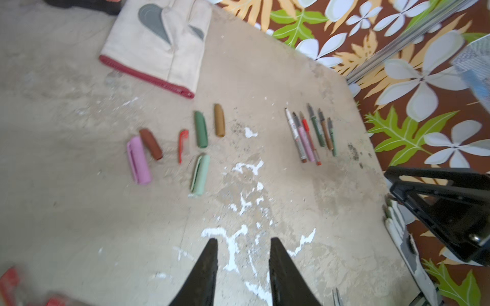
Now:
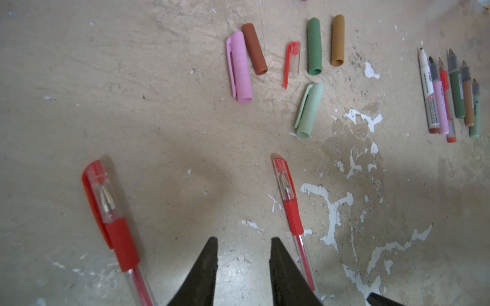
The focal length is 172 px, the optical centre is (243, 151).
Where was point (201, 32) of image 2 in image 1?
[105, 142]
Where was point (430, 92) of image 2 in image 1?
[296, 135]
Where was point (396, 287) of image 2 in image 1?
hidden
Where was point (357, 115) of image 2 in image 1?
[242, 166]
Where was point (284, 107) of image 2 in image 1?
[182, 177]
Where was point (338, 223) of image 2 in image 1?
[236, 251]
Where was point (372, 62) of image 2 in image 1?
[250, 126]
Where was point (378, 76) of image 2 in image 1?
[256, 135]
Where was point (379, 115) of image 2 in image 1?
[260, 161]
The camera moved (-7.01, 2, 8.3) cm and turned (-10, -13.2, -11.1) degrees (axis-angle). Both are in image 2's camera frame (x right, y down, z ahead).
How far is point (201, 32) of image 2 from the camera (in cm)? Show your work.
Same point in image 1: (105, 142)
Lens distortion: small, but non-square pixels can throw off triangulation
Depth ≈ 14.7 cm
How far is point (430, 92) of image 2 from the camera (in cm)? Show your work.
Same point in image 1: (296, 135)
Lens distortion: small
With the camera's turn undone = (296, 135) rotated by (10, 13.2, 11.1) degrees = (351, 117)
Parallax in x = 351 - 430 = -79 px
Pixels from centre = 351 - 243 = 108 px
Depth = (focal length · move right - pixels from centre · move ahead) / parallax = (172 · (-7.01) - 108 · 8.3) / (-79) = (-1205.72 - 896.4) / (-79) = -2102.12 / (-79) = 26.6 cm
